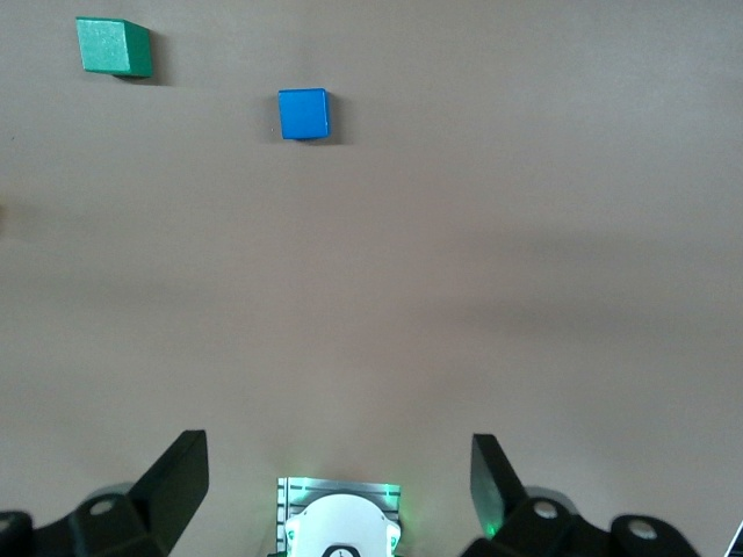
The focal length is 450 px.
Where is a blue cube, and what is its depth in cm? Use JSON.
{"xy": [303, 107], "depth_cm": 47.4}
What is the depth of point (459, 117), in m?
0.523
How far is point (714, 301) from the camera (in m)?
0.604
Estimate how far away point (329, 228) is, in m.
0.568
